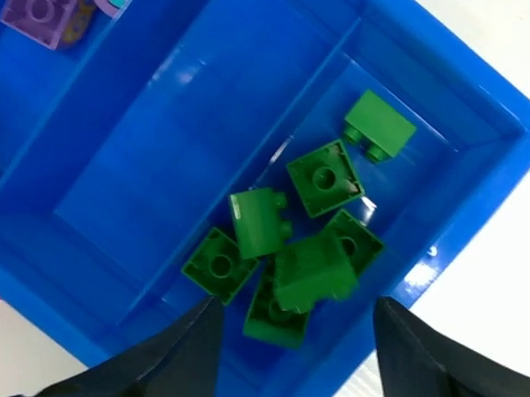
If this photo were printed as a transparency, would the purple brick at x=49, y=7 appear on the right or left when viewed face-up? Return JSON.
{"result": "left"}

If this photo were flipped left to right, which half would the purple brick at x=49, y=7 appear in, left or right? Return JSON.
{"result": "right"}

